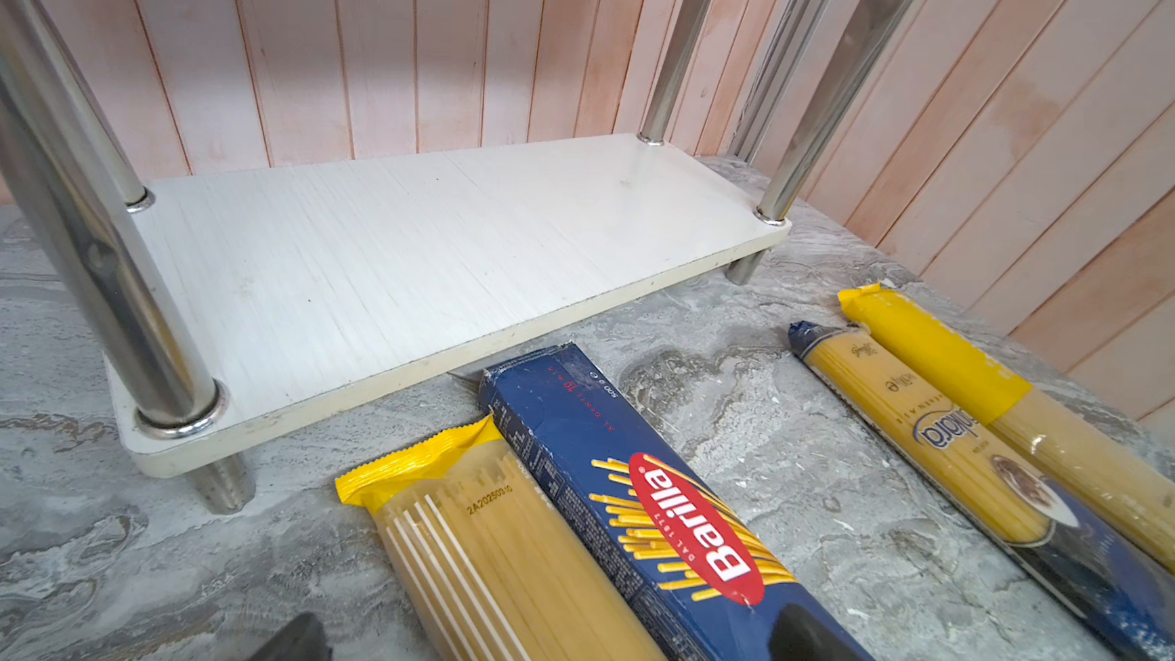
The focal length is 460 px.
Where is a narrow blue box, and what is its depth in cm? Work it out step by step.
Pixel: (698, 576)
Opposite edges: (617, 587), (714, 495)
Size in the image = √((714 − 617)² + (587 − 495)²) = 134 px
Actual size ≈ 6.7 cm
Depth = focal length × actual size / size in the image = 460 × 6.7 / 134 = 23.0 cm
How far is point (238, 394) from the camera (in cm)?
19.3
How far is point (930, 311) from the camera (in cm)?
52.1
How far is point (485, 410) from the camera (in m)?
0.277
